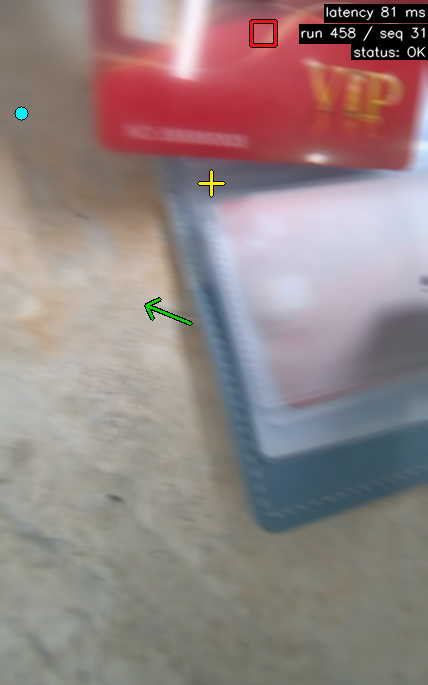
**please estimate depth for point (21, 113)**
11.3 cm.

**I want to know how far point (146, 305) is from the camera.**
10.4 cm.

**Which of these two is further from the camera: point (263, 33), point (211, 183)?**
Point (211, 183).

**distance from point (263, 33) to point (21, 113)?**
7.2 cm.

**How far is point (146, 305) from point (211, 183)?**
3.8 cm.

